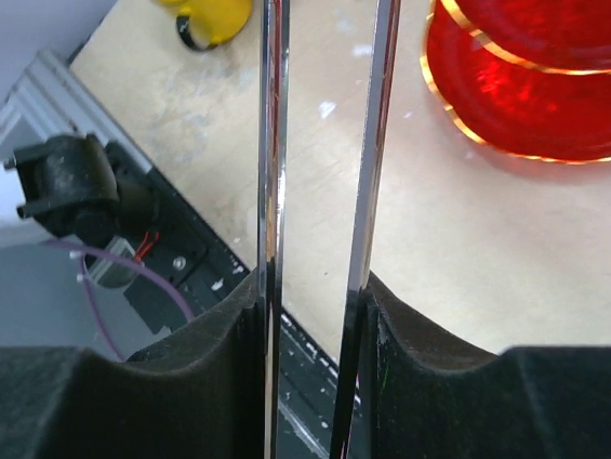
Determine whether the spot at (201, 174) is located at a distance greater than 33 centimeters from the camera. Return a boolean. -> True
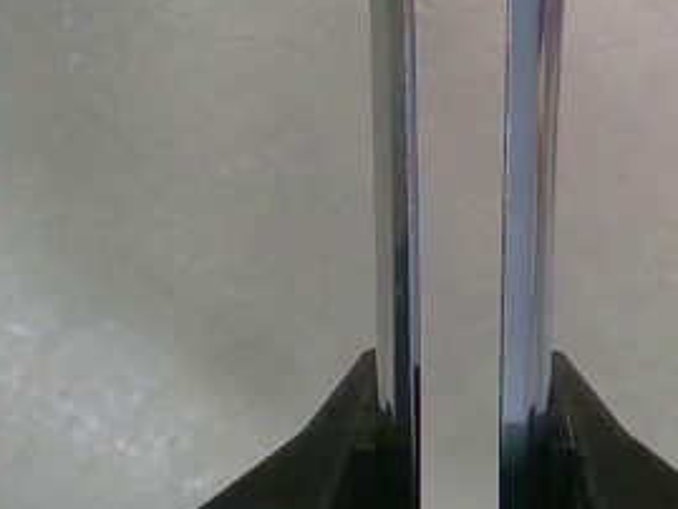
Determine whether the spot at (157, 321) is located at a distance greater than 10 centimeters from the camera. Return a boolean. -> True
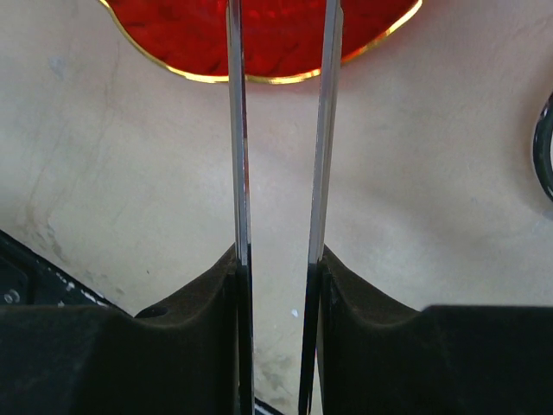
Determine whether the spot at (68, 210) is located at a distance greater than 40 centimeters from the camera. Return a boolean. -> False
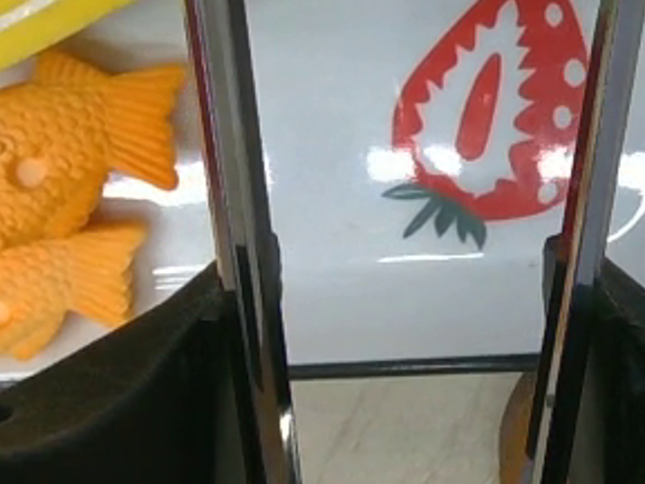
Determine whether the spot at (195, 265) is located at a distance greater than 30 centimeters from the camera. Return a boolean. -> False
